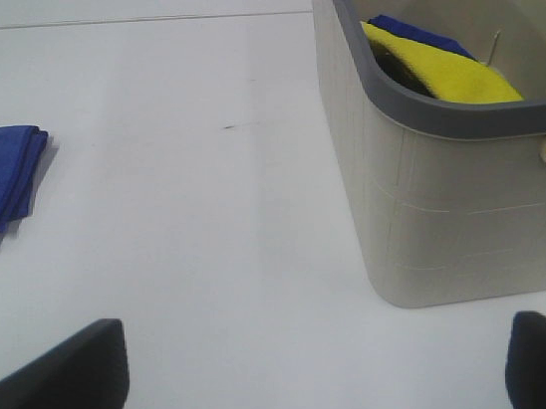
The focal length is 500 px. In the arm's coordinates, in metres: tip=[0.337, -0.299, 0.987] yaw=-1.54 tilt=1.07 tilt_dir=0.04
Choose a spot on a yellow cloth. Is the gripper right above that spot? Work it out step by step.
Yellow cloth: pixel (451, 79)
Spot straight below the gripper: below the picture
Gap right in the picture ≈ 0.107 m
Gap up in the picture ≈ 0.272 m
Picture right, in the arm's axes = (cos(yaw), sin(yaw)) = (cos(-1.54), sin(-1.54)) = (0.031, -1.000)
Picture up, in the arm's axes = (-sin(yaw), cos(yaw)) = (1.000, 0.031)
Move = gap right × picture right + gap up × picture up = 0.107 × (0.031, -1.000) + 0.272 × (1.000, 0.031) = (0.275, -0.099) m
Goal = tip + move = (0.337, -0.299) + (0.275, -0.099) = (0.612, -0.398) m
Distance to move = √(0.275² + (-0.099)²) = 0.292 m
Lined up (within 0.02 m)? 0.292 ≥ 0.02, so no
